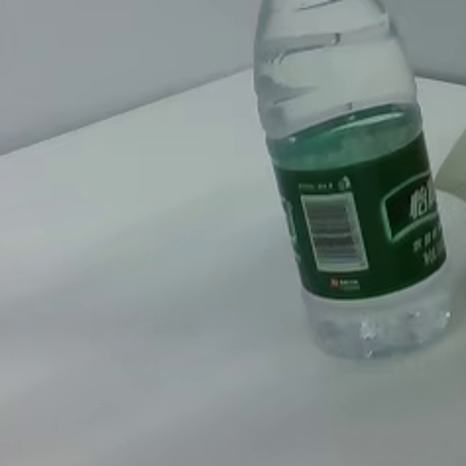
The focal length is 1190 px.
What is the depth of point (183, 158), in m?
0.76
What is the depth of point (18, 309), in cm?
58.0
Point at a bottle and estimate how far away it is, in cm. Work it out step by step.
Pixel: (335, 83)
Endpoints: (276, 170), (423, 141)
Size in the image = sqrt((423 - 276)^2 + (170 - 141)^2) = 150 px
True size ≈ 5.5 cm
Depth = focal length * true size / size in the image = 1190 * 5.5 / 150 = 43.6 cm
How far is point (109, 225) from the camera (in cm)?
66.8
